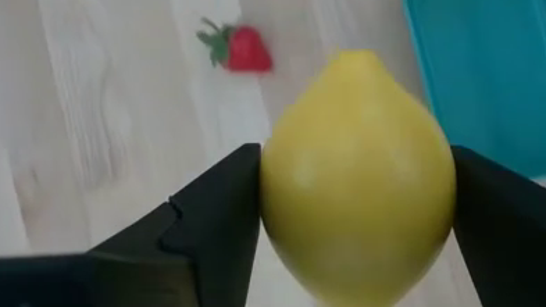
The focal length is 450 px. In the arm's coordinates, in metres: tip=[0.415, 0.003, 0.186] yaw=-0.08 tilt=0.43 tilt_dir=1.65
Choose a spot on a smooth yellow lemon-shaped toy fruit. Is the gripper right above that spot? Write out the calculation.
Smooth yellow lemon-shaped toy fruit: at (357, 202)
Going straight down, the gripper lands at: (361, 170)
Offset right in the picture ≈ -0.002 m
Offset up in the picture ≈ -0.003 m
Picture right, in the arm's axes = (cos(yaw), sin(yaw)) = (cos(-0.08), sin(-0.08)) = (0.997, -0.080)
Picture up, in the arm's axes = (-sin(yaw), cos(yaw)) = (0.080, 0.997)
Move = offset right * picture right + offset up * picture up = -0.002 * (0.997, -0.080) + (-0.003) * (0.080, 0.997) = (-0.002, -0.003) m
Target = tip + move = (0.415, 0.003) + (-0.002, -0.003) = (0.413, 0.000) m
Length of the move = sqrt((-0.002)^2 + (-0.003)^2) = 0.004 m
Lined up (within 0.02 m)? 0.004 < 0.02, so yes
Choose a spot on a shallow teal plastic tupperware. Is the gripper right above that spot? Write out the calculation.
Shallow teal plastic tupperware: at (525, 39)
Going straight down, the gripper lands at: (361, 170)
Offset right in the picture ≈ 0.106 m
Offset up in the picture ≈ 0.066 m
Picture right, in the arm's axes = (cos(yaw), sin(yaw)) = (cos(-0.08), sin(-0.08)) = (0.997, -0.080)
Picture up, in the arm's axes = (-sin(yaw), cos(yaw)) = (0.080, 0.997)
Move = offset right * picture right + offset up * picture up = 0.106 * (0.997, -0.080) + 0.066 * (0.080, 0.997) = (0.111, 0.057) m
Target = tip + move = (0.415, 0.003) + (0.111, 0.057) = (0.526, 0.060) m
Length of the move = sqrt(0.111^2 + 0.057^2) = 0.125 m
Lined up (within 0.02 m)? 0.125 >= 0.02, so no
